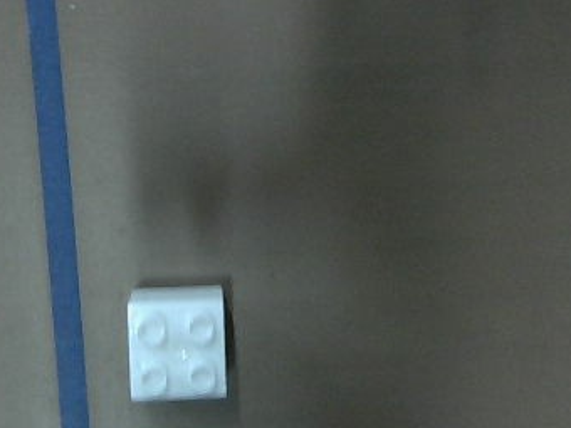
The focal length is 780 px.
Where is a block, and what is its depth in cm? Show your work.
Pixel: (177, 361)
Edges: (175, 287), (178, 401)
Apparent size = √((178 - 175)² + (401 - 287)²) = 114 px
True size ≈ 3.8 cm
Depth = focal length · true size / apparent size = 780 · 3.8 / 114 = 26.0 cm
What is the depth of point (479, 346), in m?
0.281
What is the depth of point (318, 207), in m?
0.274
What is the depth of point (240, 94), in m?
0.269
